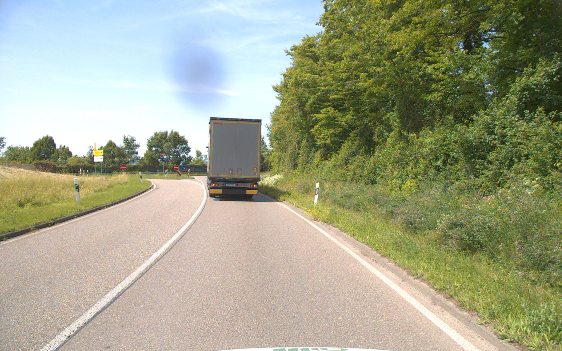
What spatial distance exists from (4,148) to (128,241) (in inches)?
3066

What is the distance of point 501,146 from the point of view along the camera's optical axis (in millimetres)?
11294

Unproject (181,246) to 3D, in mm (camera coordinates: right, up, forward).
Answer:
(-2094, -1421, 9493)

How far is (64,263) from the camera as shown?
7808 millimetres

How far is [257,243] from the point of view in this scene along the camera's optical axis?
10140 millimetres

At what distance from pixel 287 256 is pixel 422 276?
2837mm

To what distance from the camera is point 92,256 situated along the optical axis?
27.9 feet

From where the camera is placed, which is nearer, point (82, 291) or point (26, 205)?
point (82, 291)

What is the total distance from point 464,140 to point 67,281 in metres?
9.80

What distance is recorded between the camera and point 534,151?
9.41 meters

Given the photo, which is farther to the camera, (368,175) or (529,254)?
(368,175)

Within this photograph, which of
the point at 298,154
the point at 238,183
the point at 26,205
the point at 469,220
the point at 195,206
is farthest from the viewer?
the point at 298,154

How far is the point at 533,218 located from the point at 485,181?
4.18m

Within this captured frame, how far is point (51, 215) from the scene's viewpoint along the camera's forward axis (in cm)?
1368

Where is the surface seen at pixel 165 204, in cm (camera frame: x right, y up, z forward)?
(-530, -135, 2082)

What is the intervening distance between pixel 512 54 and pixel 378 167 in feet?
29.1

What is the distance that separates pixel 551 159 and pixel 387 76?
9.83 metres

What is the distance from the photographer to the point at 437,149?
14.8 m

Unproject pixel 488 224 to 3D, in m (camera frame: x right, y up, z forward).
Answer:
(3.36, -0.82, 7.82)

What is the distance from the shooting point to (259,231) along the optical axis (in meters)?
12.2

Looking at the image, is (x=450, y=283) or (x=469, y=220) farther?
(x=469, y=220)

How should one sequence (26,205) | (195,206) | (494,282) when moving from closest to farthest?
(494,282), (26,205), (195,206)

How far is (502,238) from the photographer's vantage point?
7.52 meters
